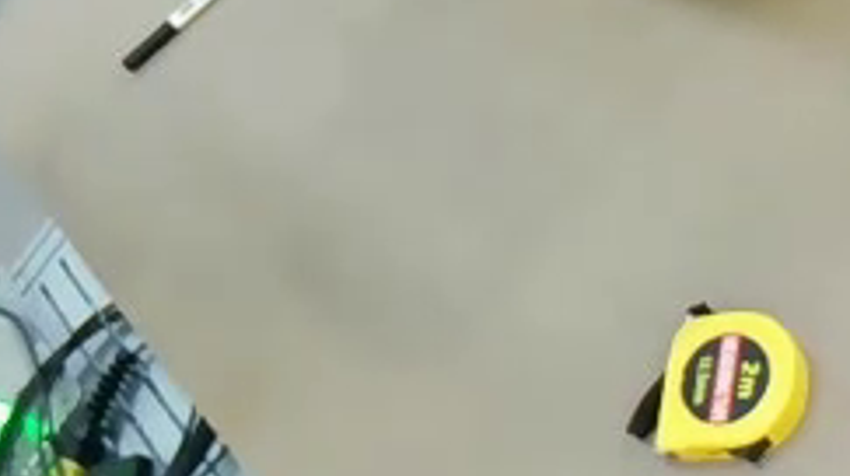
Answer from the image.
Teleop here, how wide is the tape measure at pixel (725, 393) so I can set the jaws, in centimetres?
About 6.0 centimetres, judging by the image.
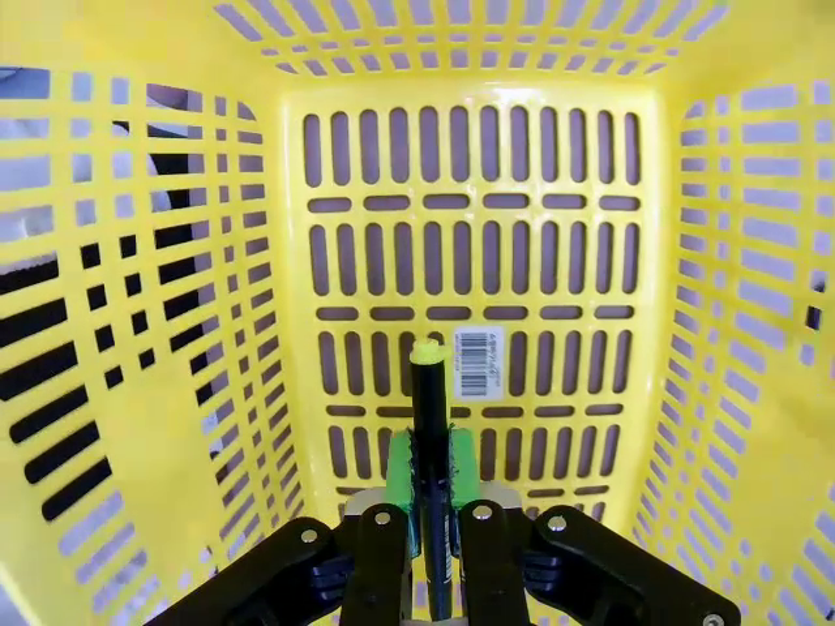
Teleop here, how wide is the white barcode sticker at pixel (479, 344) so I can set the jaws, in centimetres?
About 2.4 centimetres, judging by the image.
